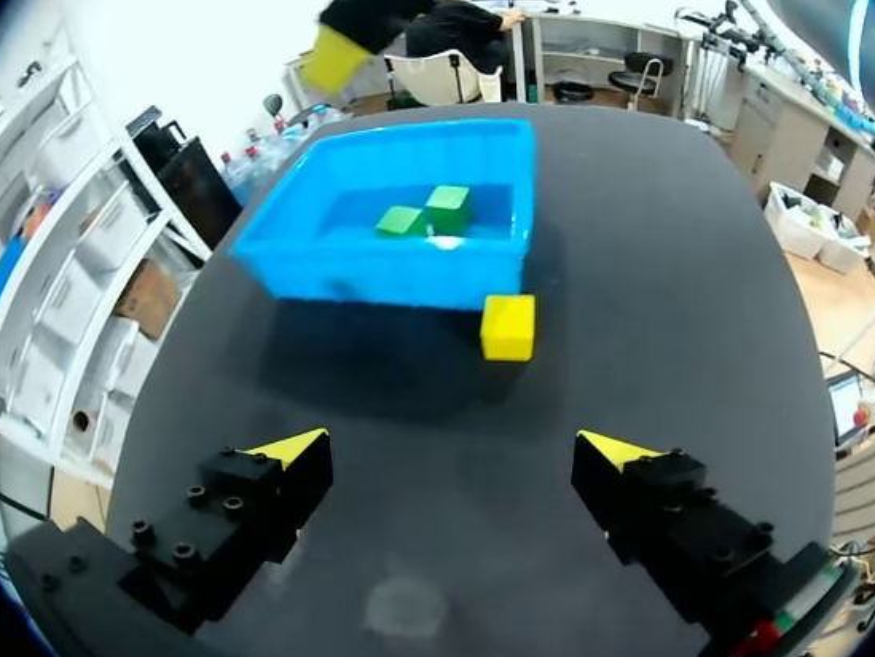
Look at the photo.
To grasp the yellow cube at (507, 321), the gripper must open about 3.2 cm.
Ranking the green cube at (447, 209) and the yellow cube at (507, 321) by depth, the farther comes out as the green cube.
The segment joining the yellow cube at (507, 321) and the green cube at (447, 209) has a length of 11.4 cm.
